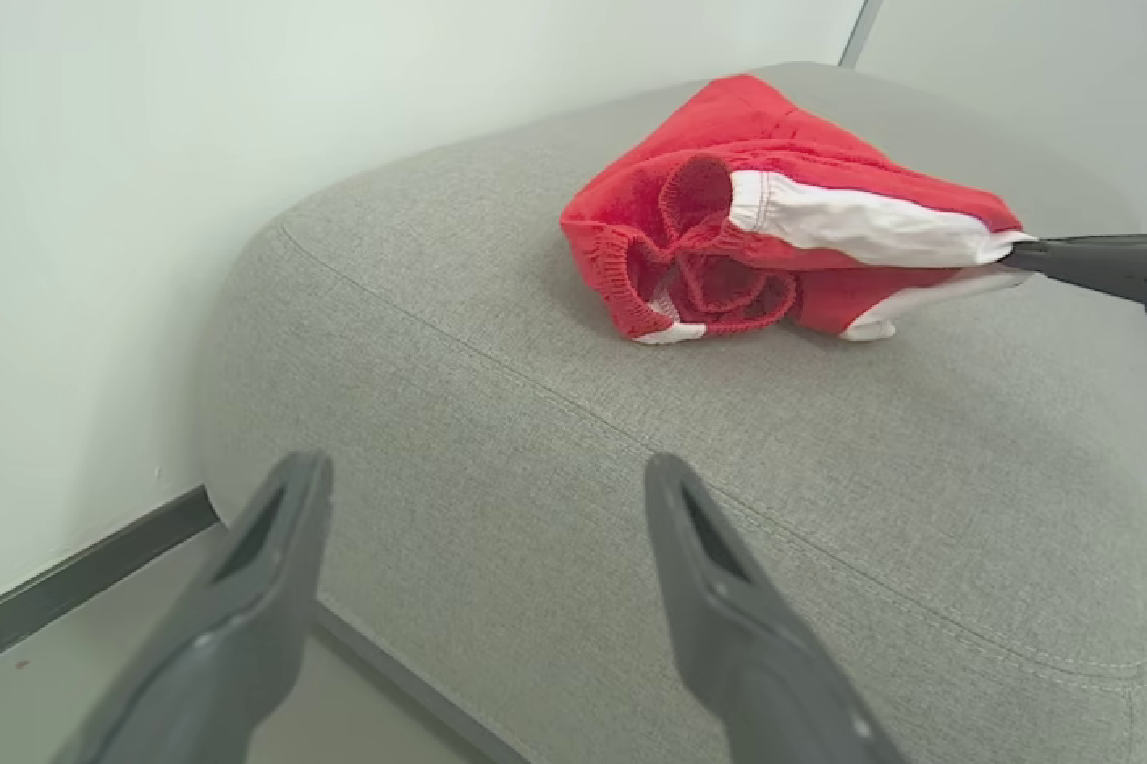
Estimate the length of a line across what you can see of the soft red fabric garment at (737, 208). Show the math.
True size ≈ 19.8 cm
Edges: (564, 210), (1003, 206)
Size in the image = √((1003 - 564)² + (210 - 206)²) = 439 px
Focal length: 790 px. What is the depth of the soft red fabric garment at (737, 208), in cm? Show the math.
Depth = focal length × true size / size in the image = 790 × 19.8 / 439 = 35.6 cm
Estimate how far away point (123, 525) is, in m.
0.610
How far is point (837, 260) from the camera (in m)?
0.362
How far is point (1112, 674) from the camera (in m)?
0.319
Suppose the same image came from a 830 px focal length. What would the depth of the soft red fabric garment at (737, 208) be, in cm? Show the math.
Depth = focal length × true size / size in the image = 830 × 19.8 / 439 = 37.4 cm
